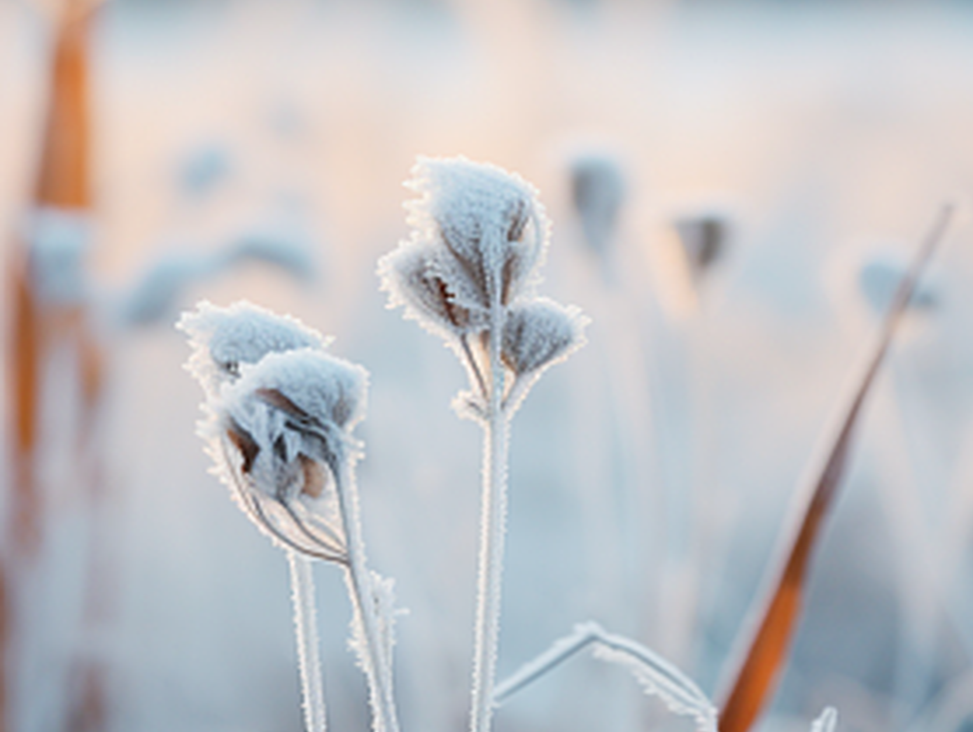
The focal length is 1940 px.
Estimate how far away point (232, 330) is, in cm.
20.0
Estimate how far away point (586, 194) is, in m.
0.320
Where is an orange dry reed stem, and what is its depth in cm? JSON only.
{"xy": [743, 691], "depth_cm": 28.2}
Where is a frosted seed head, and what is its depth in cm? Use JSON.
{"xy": [288, 443], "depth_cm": 19.3}
